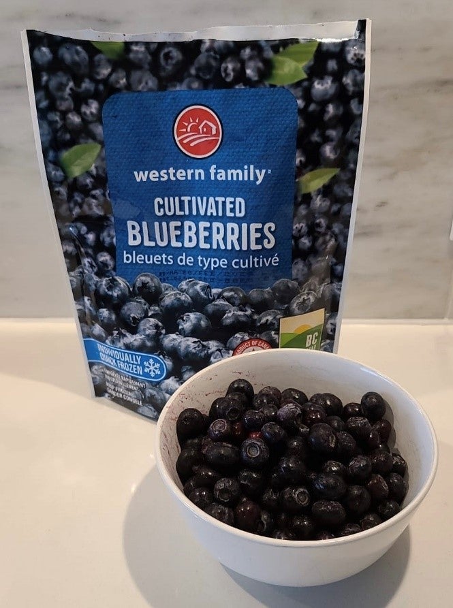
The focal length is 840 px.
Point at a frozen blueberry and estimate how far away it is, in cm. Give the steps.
Location: (188, 463)
Edge pixels: (180, 479), (194, 447)
Size in the image = √((194 − 180)² + (479 − 447)²) = 35 px
Actual size ≈ 1.8 cm
Depth = focal length × actual size / size in the image = 840 × 1.8 / 35 = 43.2 cm
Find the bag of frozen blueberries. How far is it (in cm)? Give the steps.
Location: (199, 191)
Edge pixels: (153, 417), (235, 28)
Size in the image = √((235 − 153)² + (417 − 28)²) = 398 px
Actual size ≈ 23.4 cm
Depth = focal length × actual size / size in the image = 840 × 23.4 / 398 = 49.4 cm
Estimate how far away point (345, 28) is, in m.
0.461
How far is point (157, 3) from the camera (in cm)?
53.4
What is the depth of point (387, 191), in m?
0.593
